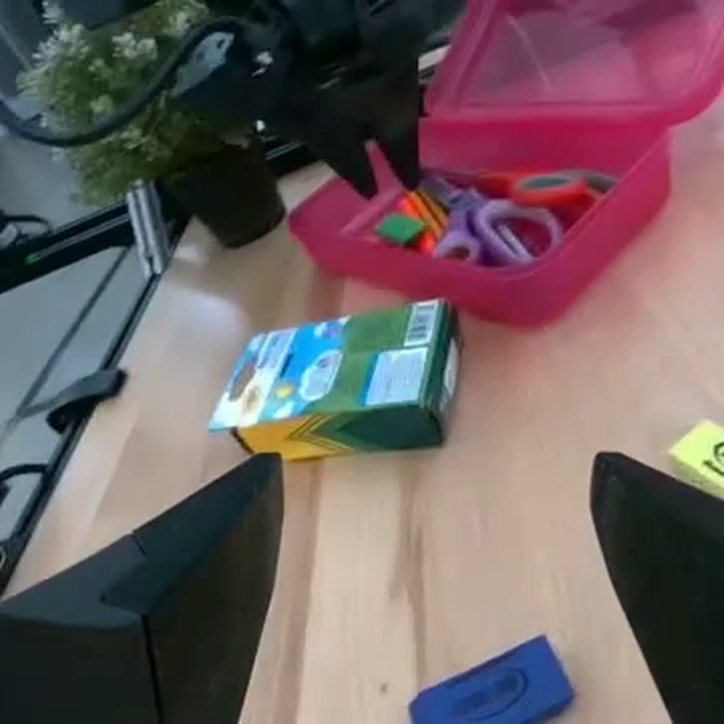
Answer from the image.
<question>From the camera's view, the space between the small blue eraser seen at [511, 692] and the green eraser seen at [399, 230] lies on which side of the green eraser seen at [399, 230], left or right?</question>
<answer>Right.</answer>
<question>If y increases upward from the bottom of the image, is the y of the small blue eraser seen at [511, 692] minus the y of the green eraser seen at [399, 230] positive or negative?</question>
<answer>Negative.</answer>
<question>Knock the small blue eraser seen at [511, 692] into the green eraser seen at [399, 230]: which way does the green eraser seen at [399, 230] go on camera, left or right?</question>
<answer>Left.</answer>
